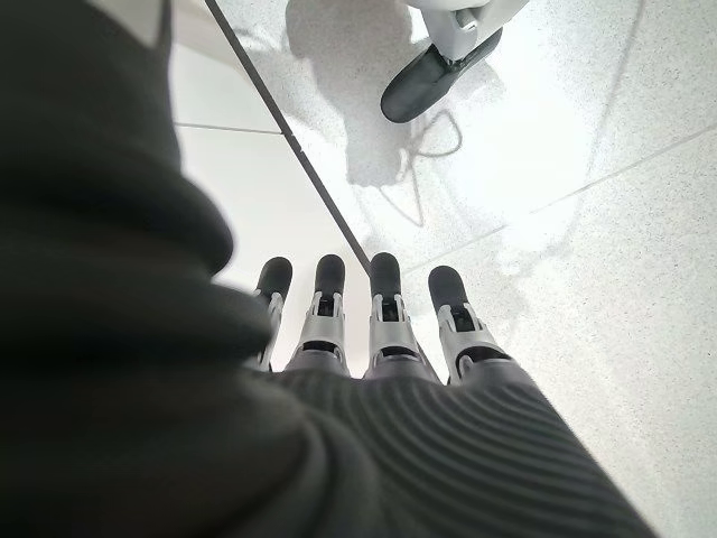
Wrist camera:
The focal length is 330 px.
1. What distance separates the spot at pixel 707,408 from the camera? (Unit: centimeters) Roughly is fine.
approximately 51 centimeters
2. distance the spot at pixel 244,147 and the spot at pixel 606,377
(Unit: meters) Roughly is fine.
approximately 0.66 meters
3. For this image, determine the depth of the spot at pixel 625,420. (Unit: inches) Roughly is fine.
approximately 22 inches
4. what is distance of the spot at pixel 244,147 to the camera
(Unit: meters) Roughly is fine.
approximately 0.40 meters
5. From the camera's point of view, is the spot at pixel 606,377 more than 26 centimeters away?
yes
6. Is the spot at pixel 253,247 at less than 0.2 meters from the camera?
no
